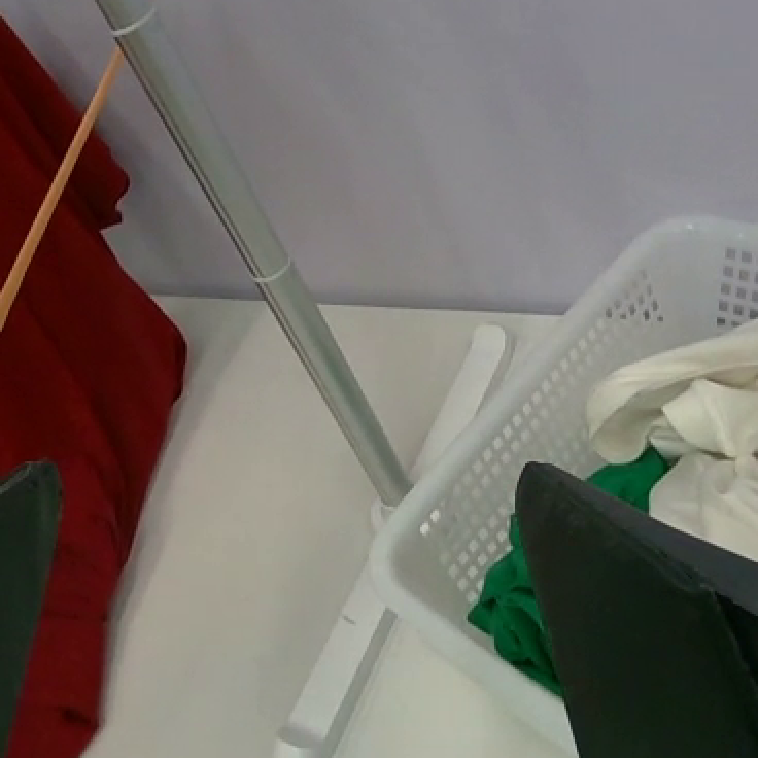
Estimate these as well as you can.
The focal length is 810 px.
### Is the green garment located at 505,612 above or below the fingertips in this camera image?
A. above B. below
B.

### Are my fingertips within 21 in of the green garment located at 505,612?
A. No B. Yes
B.

